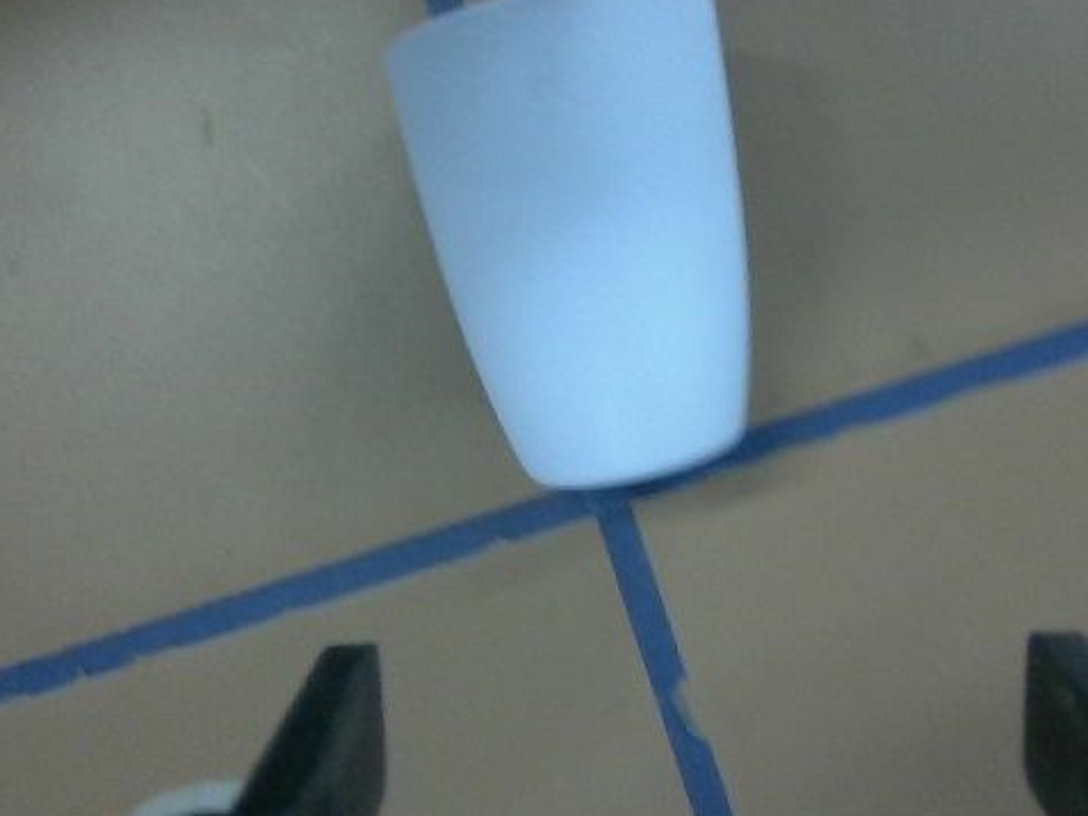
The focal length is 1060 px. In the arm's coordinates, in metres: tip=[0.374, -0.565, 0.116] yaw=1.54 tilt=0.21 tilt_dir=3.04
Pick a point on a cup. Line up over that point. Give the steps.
Cup: at (559, 108)
Going straight down, the gripper lands at: (662, 547)
Gap right in the image ≈ -0.022 m
Gap up in the image ≈ 0.099 m
Image right, in the arm's axes = (cos(yaw), sin(yaw)) = (cos(1.54), sin(1.54)) = (0.031, 1.000)
Image up, in the arm's axes = (-sin(yaw), cos(yaw)) = (-1.000, 0.031)
Move = gap right × image right + gap up × image up = -0.022 × (0.031, 1.000) + 0.099 × (-1.000, 0.031) = (-0.100, -0.019) m
New position = tip + move = (0.374, -0.565) + (-0.100, -0.019) = (0.274, -0.584) m
Distance to move = √((-0.100)² + (-0.019)²) = 0.102 m
Lined up already (within 0.02 m)? 0.102 ≥ 0.02, so no
